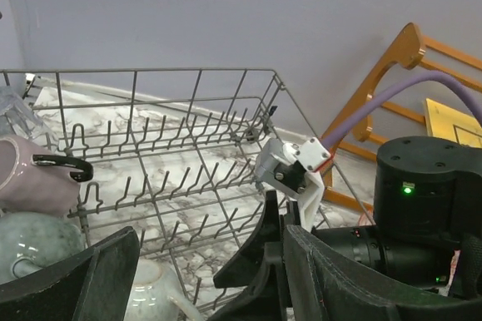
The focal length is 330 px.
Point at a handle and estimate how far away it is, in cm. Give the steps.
Location: (83, 175)
Endpoints: (40, 154), (92, 175)
Size in the image = sqrt((92 - 40)^2 + (175 - 154)^2) = 56 px
Actual size ≈ 6.3 cm
Depth = focal length * actual size / size in the image = 330 * 6.3 / 56 = 37.1 cm
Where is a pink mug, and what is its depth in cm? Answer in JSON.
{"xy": [17, 175], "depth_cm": 34.5}
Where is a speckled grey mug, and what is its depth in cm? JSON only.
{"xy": [24, 242], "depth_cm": 32.0}
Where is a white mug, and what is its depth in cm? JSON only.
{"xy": [157, 298], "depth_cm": 35.2}
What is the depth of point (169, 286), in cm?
36.8
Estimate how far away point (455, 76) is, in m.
0.512
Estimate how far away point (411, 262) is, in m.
0.234
